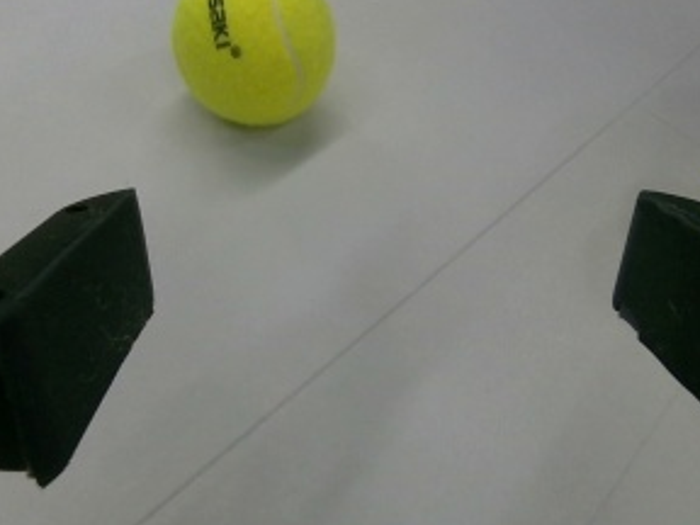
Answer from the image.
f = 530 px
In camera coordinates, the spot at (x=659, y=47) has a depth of 12.5 in.
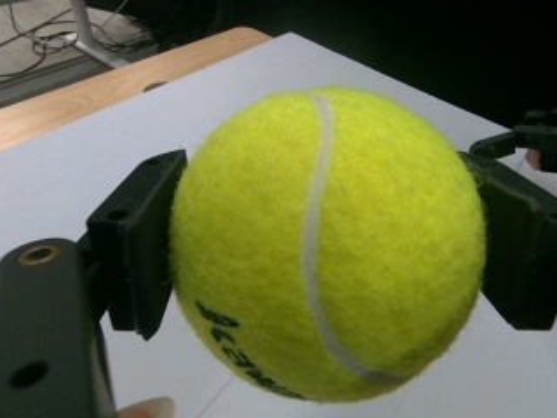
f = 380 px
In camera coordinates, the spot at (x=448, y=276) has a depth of 2.7 in.
